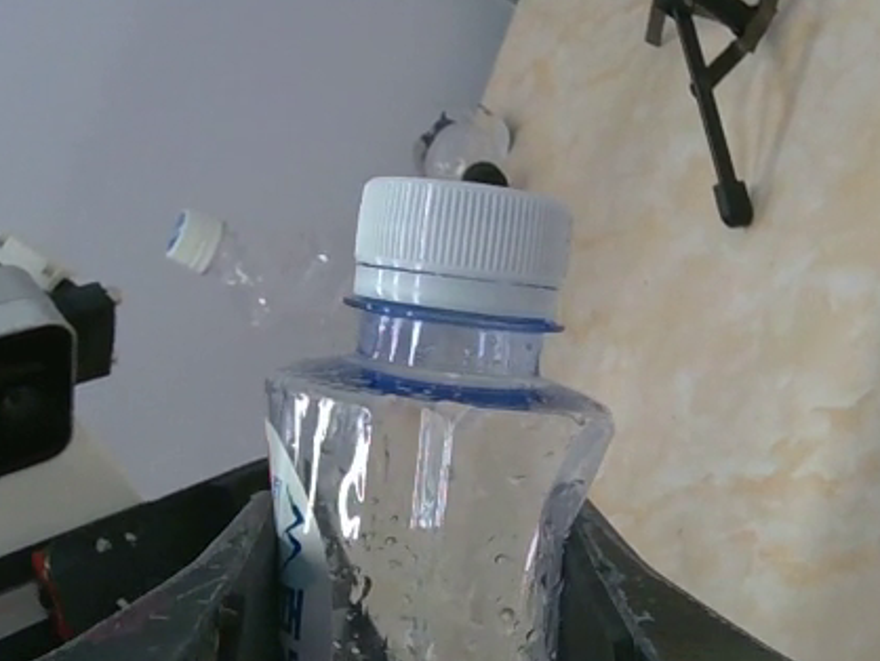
width (the white cap at (462, 245)) (centimeters)	1.7
the bottle at (436, 449) camera distance (centimeters)	11.4
length (the white cap at (462, 245)) (centimeters)	3.0
camera depth of the white cap at (462, 245) (centimeters)	12.1
